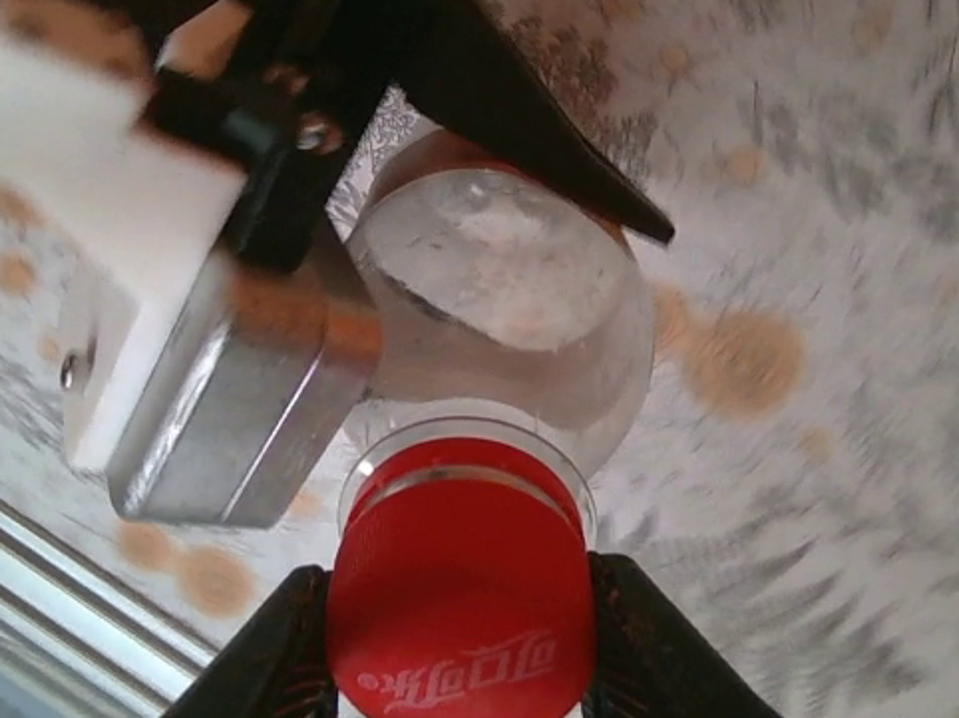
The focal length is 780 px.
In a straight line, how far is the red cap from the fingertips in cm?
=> Around 1.4 centimeters
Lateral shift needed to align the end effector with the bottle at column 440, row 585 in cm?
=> Left by 0.2 centimeters
